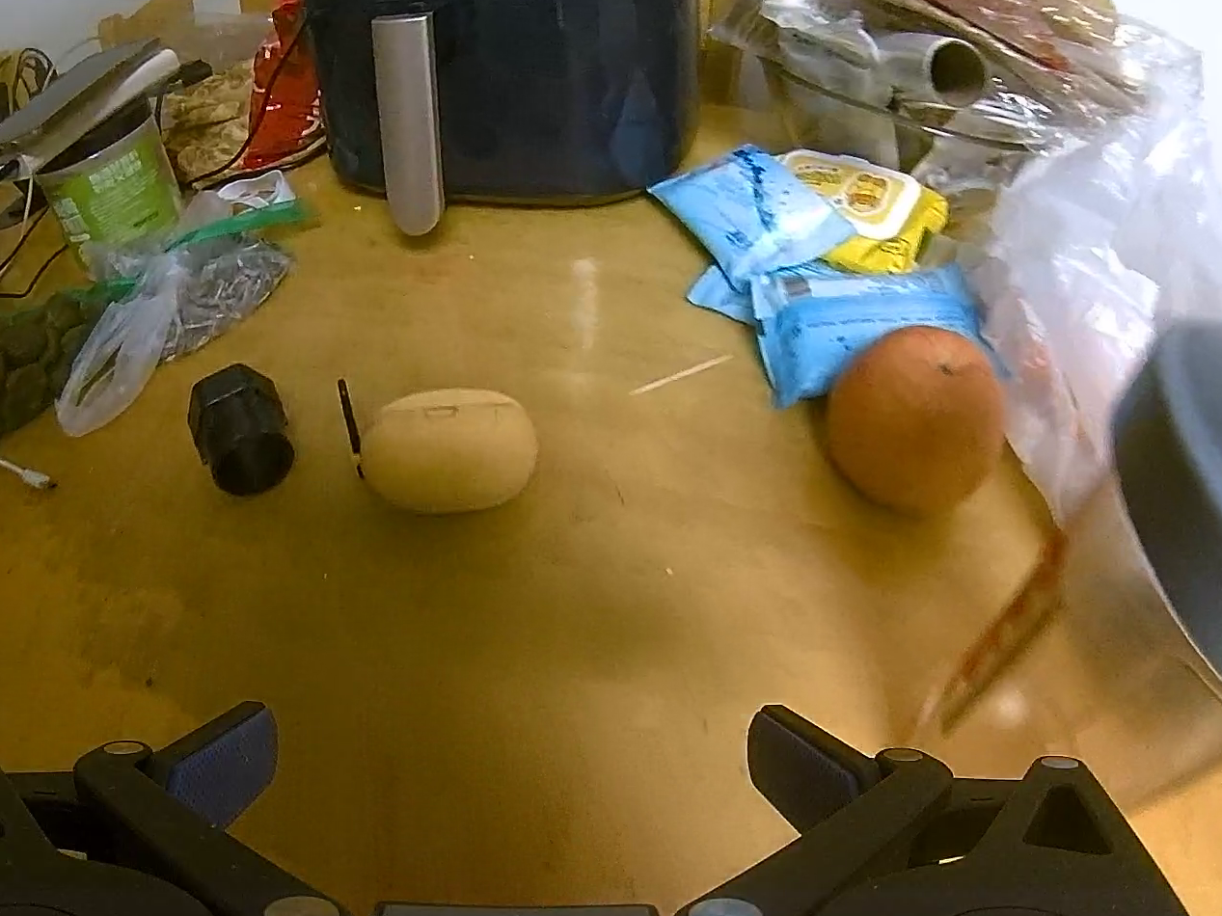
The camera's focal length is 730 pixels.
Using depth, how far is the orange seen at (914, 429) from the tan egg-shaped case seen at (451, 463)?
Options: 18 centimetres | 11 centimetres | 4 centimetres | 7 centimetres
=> 18 centimetres
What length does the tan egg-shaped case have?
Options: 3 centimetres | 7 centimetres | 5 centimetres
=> 7 centimetres
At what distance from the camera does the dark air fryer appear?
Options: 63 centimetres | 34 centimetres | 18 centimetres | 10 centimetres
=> 34 centimetres
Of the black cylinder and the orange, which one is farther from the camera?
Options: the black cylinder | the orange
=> the black cylinder
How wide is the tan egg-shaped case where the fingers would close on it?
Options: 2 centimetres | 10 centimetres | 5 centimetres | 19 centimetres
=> 5 centimetres
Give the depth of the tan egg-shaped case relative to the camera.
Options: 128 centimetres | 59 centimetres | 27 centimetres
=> 27 centimetres
